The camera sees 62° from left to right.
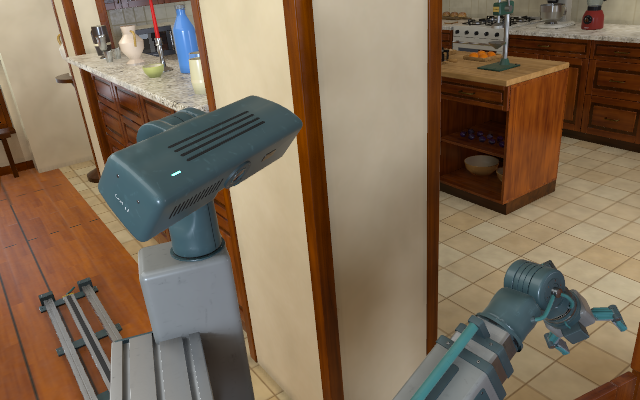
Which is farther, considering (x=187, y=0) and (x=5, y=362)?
(x=187, y=0)

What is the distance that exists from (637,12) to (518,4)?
1140 mm

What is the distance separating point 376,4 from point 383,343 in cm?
113.3

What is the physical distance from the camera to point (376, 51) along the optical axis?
1.48 meters

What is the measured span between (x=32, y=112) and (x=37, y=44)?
590 mm

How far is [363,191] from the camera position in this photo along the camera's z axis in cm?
161.1

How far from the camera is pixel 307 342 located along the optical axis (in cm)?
183.9

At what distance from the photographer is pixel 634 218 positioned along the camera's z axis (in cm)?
324.9

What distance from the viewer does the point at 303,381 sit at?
6.482 feet

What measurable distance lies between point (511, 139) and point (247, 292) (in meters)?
1.92

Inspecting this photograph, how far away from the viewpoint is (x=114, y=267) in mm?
3211

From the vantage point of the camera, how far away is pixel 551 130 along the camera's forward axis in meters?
3.43

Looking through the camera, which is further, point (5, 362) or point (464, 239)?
point (464, 239)

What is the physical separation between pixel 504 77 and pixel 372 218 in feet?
6.07

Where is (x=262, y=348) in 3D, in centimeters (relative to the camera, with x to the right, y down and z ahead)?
(-24.1, 62.3, 223.7)

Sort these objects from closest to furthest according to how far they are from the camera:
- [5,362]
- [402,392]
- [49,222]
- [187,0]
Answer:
[402,392] < [5,362] < [49,222] < [187,0]

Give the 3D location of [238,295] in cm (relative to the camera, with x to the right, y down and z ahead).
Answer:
(-36.9, 43.2, 241.3)

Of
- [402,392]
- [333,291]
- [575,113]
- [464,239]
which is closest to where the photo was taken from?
[402,392]

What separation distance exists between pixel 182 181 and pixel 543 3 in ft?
17.60

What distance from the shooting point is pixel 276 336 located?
6.767 feet

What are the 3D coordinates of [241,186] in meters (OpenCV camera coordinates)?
(-0.280, -0.048, 1.899)

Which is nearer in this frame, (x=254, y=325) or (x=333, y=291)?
(x=333, y=291)

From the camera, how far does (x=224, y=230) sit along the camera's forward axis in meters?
2.33
